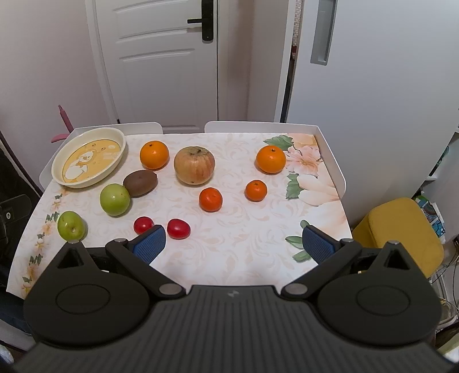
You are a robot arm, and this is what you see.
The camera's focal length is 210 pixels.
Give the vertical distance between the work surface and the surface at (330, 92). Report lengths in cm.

The surface at (330, 92) is 9.9cm above the work surface.

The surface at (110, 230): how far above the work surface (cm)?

Relative to the work surface, the height of the surface at (110, 230) is 0.0cm.

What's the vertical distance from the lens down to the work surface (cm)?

The camera is 29.7cm above the work surface.

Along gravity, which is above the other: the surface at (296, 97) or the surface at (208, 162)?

The one that's higher is the surface at (296, 97).

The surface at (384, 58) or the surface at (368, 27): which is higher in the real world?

The one that's higher is the surface at (368, 27).

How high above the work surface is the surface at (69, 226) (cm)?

The surface at (69, 226) is 4.0cm above the work surface.

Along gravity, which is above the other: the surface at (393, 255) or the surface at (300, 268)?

Of the surface at (393, 255) and the surface at (300, 268), the surface at (393, 255) is higher.

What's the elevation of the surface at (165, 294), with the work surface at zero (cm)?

The surface at (165, 294) is 23.2cm above the work surface.

